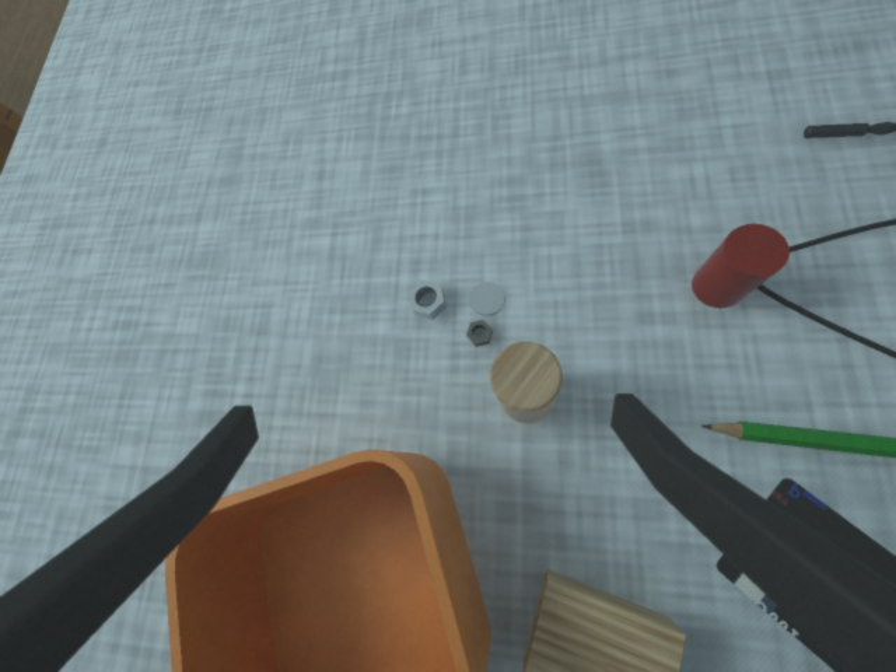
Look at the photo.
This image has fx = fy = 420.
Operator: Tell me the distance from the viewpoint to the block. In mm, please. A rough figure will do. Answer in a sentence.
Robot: I'd say 175 millimeters.
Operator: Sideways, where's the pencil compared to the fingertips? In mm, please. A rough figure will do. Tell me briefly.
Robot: For the pencil: 167 millimeters right.
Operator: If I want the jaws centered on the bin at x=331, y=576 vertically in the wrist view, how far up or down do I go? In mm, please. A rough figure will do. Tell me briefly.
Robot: Looks like 125 millimeters down.
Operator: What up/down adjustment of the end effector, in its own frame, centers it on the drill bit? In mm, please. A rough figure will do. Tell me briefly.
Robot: Just 89 millimeters up.
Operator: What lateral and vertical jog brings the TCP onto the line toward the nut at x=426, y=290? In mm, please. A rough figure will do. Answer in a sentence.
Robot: Shift it 4 millimeters left and 2 millimeters up.
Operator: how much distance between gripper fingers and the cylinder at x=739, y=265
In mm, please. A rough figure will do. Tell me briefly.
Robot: 155 millimeters away.
